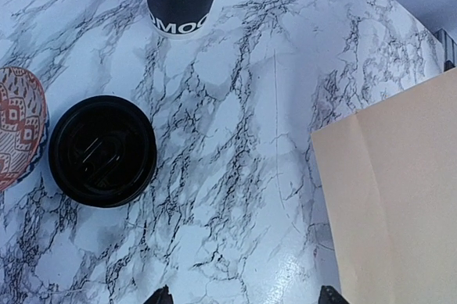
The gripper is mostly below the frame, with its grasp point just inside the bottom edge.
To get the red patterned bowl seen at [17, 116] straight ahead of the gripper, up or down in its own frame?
up

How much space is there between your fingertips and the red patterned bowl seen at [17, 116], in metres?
0.27

